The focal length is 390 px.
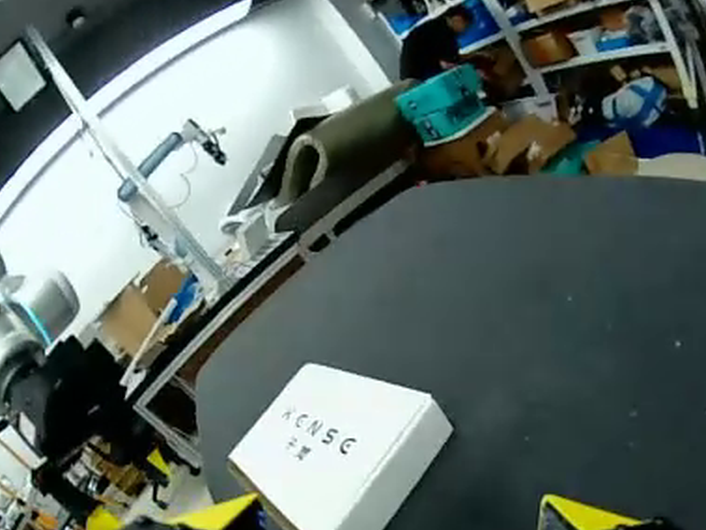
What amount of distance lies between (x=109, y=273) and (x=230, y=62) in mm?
2051

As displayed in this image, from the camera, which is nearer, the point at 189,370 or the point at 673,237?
the point at 673,237

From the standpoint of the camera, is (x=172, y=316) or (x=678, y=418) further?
(x=172, y=316)

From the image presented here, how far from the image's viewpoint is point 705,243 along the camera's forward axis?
0.275m

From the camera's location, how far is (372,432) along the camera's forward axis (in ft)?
0.938

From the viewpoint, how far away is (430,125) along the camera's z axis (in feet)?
6.649

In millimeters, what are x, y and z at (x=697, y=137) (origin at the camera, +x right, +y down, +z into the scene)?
(1813, -859, 1460)

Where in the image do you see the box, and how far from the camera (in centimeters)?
(338, 456), 28.4 centimeters

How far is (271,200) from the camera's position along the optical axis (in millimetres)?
2451

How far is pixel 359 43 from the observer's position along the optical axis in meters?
3.261

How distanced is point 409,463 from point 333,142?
190.7 cm

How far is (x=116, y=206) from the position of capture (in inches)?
108.61

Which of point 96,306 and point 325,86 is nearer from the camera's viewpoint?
point 96,306

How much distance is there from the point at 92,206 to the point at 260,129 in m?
1.550

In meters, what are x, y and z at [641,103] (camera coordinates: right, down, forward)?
(1.581, -1.058, 1.686)

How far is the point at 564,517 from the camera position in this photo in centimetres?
7.3

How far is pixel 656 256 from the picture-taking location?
30.7 centimetres

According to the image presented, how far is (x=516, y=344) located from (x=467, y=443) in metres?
0.109
